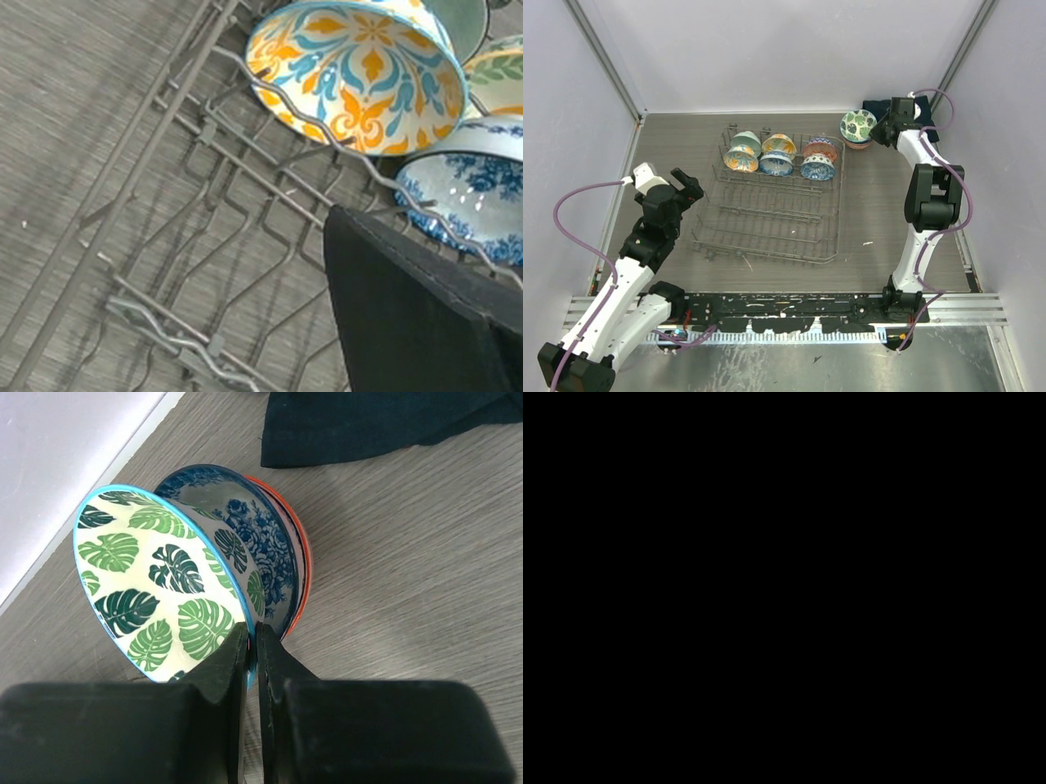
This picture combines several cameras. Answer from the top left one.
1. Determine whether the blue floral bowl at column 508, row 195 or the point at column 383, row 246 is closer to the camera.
point at column 383, row 246
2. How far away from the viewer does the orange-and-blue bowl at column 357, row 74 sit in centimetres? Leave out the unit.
43
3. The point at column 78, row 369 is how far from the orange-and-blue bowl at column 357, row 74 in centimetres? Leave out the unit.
24
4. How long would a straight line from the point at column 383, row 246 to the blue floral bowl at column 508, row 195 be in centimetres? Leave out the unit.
38
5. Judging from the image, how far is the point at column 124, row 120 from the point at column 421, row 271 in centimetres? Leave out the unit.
29
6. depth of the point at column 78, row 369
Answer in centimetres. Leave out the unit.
33
